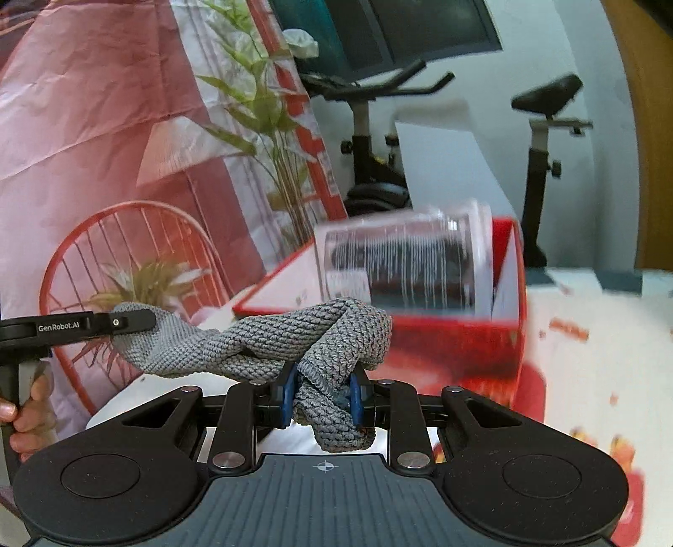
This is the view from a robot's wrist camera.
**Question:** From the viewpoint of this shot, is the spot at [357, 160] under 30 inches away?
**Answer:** No.

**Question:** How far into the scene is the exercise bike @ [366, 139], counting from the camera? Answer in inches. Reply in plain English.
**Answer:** The distance from the camera to the exercise bike @ [366, 139] is 42.8 inches.

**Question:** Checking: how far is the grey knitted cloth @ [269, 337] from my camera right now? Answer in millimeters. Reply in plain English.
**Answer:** The camera is separated from the grey knitted cloth @ [269, 337] by 150 millimeters.

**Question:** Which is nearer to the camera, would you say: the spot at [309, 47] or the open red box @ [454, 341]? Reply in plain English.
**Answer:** Between the spot at [309, 47] and the open red box @ [454, 341], the one that comes first in depth is the open red box @ [454, 341].

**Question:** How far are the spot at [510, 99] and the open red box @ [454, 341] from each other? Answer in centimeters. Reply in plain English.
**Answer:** As the crow flies, the spot at [510, 99] to the open red box @ [454, 341] is 126.0 centimeters.

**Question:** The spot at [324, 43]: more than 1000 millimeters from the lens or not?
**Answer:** Yes.

